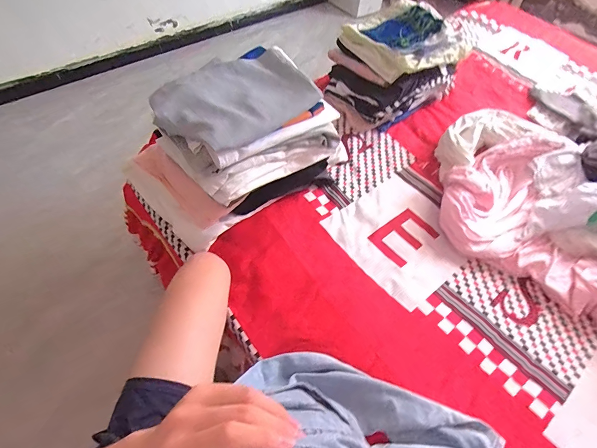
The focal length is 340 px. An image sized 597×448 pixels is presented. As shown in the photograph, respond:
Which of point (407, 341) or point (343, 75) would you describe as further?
point (343, 75)

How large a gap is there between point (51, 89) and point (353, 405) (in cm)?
248.5

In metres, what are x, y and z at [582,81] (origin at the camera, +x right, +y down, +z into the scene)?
(1.122, -0.563, 1.339)

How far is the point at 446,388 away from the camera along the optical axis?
65.1 centimetres

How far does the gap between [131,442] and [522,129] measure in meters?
1.190

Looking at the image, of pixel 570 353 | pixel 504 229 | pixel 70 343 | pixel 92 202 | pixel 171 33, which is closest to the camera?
pixel 570 353

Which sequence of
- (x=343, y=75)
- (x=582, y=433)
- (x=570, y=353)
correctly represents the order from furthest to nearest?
(x=343, y=75) > (x=570, y=353) > (x=582, y=433)

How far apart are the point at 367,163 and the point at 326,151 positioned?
0.825ft

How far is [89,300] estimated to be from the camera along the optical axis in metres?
1.291

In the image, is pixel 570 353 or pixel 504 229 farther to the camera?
pixel 504 229

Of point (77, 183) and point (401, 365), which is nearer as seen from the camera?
point (401, 365)

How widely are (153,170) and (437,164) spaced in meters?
0.786

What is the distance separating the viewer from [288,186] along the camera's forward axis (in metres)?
0.822

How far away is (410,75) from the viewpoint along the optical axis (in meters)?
0.982

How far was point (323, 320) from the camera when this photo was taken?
0.707 m

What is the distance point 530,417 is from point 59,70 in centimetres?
275.9

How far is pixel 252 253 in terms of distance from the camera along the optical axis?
79.8cm

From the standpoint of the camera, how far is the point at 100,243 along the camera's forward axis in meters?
1.444

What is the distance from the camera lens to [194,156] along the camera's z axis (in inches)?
25.88

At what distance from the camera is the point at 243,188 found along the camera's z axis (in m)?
0.661

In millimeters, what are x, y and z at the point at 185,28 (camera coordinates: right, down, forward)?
(-773, -1337, 2316)

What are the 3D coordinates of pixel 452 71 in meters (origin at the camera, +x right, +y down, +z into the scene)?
(0.496, -0.489, 1.087)

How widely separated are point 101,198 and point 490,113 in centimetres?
160.3
